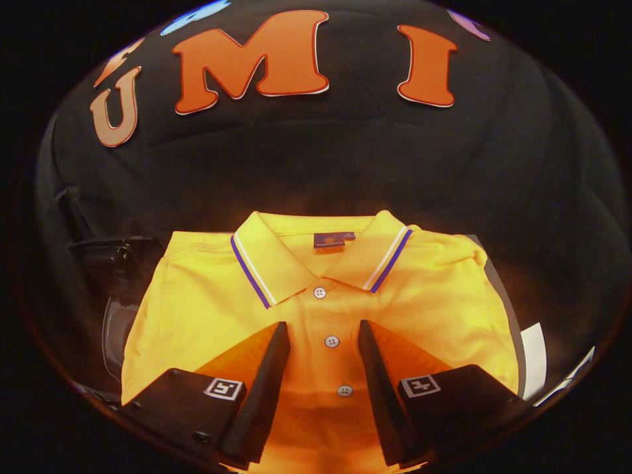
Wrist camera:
How much farther away does the spot at (159, 180) sit than the spot at (245, 130)? Tell me briefly.
Roughly 92mm.
Is the spot at (321, 89) further back in the scene than the spot at (239, 206)?
No.
Between the spot at (239, 206) and the spot at (305, 120), how far is it? Tell me briefly.
approx 375mm
What depth would a depth sensor at the camera report for the spot at (248, 103)? Answer in a sentence.
I'd say 401mm.
How much distance separates the camera from the spot at (305, 120)? Answer in a sentence.
It's 451mm away.
Estimate depth: the spot at (490, 223). Tell me briefly.
Around 672mm.
